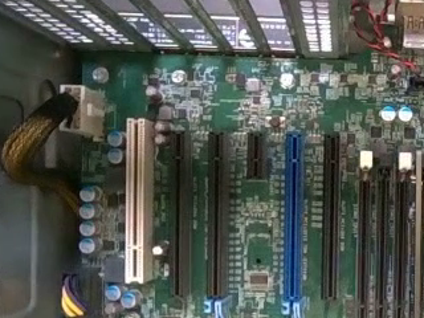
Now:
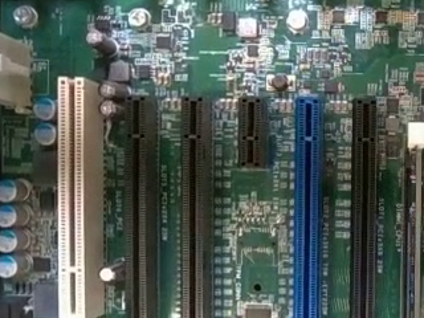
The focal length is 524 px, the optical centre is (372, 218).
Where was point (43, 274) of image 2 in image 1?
[109, 252]
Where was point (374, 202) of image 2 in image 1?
[338, 203]
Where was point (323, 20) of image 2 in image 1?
[305, 80]
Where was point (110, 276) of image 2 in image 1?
[160, 252]
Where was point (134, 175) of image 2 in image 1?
[176, 184]
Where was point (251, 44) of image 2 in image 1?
[255, 95]
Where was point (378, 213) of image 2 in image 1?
[341, 211]
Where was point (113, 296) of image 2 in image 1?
[158, 266]
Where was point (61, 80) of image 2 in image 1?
[129, 120]
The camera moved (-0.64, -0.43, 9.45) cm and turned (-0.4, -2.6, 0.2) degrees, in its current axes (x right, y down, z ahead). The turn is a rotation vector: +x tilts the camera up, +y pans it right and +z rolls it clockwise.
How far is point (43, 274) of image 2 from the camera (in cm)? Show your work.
Match in image 1: (109, 252)
Lens distortion: too large to triangulate
Estimated depth ≈ 19.5 cm
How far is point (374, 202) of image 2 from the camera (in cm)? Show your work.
Match in image 1: (338, 203)
Lens distortion: small
Without the rotation = (338, 203) rotated by (0.4, 2.6, -0.2) degrees = (362, 199)
Shift in x = 362 − 374 = -12 px
Pixels from centre = 362 − 372 = -10 px
Depth = (focal length × move right − pixels from centre × move ahead) / shift = (524 × (-0.64) − (-10) × 9.45) / (-12) = (-335.36 − (-94.5)) / (-12) = -240.86 / (-12) = 20.1 cm
